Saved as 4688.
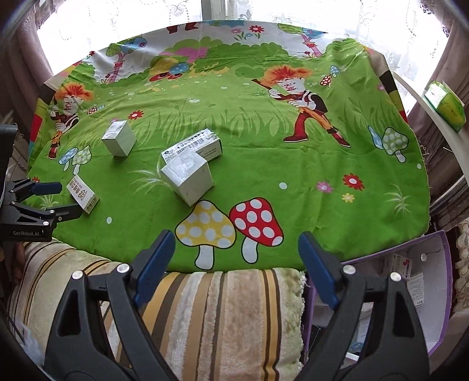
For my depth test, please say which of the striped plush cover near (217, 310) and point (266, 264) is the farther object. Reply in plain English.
Of the striped plush cover near (217, 310) and point (266, 264), the camera is farther from point (266, 264).
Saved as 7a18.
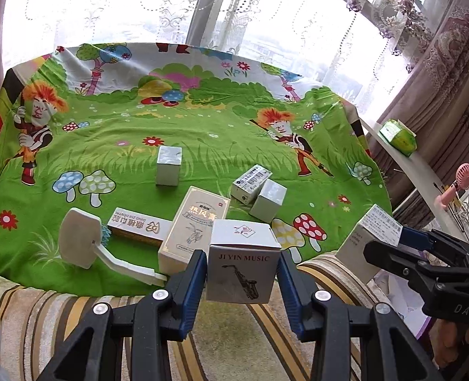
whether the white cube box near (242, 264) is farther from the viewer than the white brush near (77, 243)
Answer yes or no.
No.
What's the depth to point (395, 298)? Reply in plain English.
In camera coordinates, point (395, 298) has a depth of 38.0 centimeters.
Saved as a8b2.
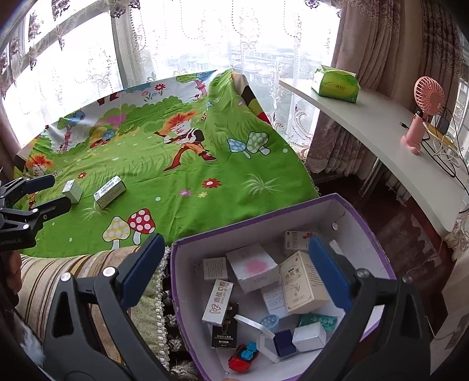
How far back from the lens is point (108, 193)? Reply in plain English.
In this image, the depth of point (108, 193) is roughly 29.7 centimeters.
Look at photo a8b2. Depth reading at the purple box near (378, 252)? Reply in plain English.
The estimated depth of the purple box near (378, 252) from the camera is 21.3 centimeters.
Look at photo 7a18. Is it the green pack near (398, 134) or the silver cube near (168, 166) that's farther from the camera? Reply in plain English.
Seen from the camera, of the green pack near (398, 134) and the silver cube near (168, 166) the further one is the green pack.
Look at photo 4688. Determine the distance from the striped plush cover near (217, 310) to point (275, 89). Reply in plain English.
From the striped plush cover near (217, 310) to point (275, 89) it is 38.4 centimeters.
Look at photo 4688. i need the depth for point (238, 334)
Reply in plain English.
The camera sees point (238, 334) at a depth of 8.6 centimeters.
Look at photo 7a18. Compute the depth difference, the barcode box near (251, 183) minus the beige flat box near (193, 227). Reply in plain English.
Subtracting the depth of the beige flat box near (193, 227) from that of the barcode box near (251, 183) gives 11.1 centimeters.
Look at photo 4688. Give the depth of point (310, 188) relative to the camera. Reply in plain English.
The camera sees point (310, 188) at a depth of 20.9 centimeters.
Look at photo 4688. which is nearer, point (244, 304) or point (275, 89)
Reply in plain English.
Out of point (244, 304) and point (275, 89), closest to the camera is point (244, 304).
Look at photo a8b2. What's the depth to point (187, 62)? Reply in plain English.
The depth of point (187, 62) is 58.4 centimeters.
